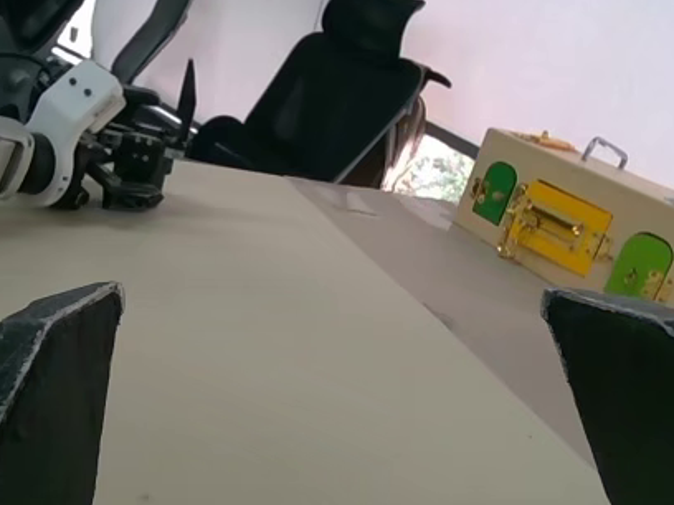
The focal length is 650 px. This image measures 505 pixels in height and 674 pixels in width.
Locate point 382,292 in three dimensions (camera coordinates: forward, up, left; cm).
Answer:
(57.2, -3.4, -4.0)

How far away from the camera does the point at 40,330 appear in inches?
2.85

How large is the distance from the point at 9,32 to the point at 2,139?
3.453 feet

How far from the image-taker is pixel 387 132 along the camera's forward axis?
134.0 cm

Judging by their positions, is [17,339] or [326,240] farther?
[326,240]

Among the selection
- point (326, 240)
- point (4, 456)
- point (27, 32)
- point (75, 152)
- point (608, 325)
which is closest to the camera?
point (4, 456)

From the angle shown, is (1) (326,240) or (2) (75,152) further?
(1) (326,240)

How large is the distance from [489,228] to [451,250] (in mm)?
95

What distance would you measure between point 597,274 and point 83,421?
0.701m

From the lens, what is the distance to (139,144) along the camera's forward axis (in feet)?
1.779

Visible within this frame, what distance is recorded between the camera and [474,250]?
77.8 cm

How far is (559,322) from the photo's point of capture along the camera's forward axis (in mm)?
103

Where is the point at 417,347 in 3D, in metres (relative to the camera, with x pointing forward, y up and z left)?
(0.494, -0.070, -0.060)

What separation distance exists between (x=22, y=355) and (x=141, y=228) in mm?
492

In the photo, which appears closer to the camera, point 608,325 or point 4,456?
point 4,456

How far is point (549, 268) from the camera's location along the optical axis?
75.0 cm

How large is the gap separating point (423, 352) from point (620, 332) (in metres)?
0.408

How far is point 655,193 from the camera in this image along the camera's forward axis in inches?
27.74

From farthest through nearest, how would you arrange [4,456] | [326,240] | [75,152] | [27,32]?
[27,32] > [326,240] > [75,152] > [4,456]

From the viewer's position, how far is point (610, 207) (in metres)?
0.707

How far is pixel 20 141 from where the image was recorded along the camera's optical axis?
17.67 inches

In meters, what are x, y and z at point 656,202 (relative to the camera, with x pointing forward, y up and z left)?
(0.674, 0.052, -0.323)

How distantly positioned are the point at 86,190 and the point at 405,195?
500mm
